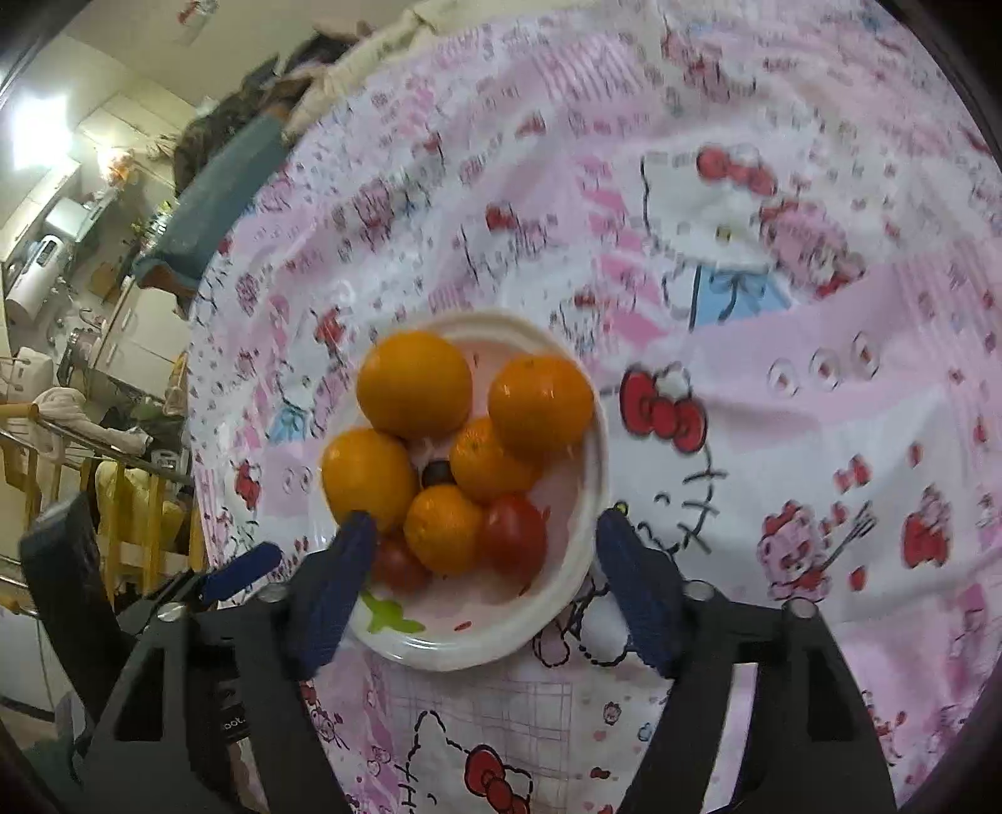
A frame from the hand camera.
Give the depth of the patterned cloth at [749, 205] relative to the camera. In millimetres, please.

148 millimetres

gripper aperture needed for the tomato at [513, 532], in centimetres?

3.1 centimetres

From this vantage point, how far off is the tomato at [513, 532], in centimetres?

15.9 centimetres

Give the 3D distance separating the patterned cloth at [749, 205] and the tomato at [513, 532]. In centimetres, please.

20.8 centimetres

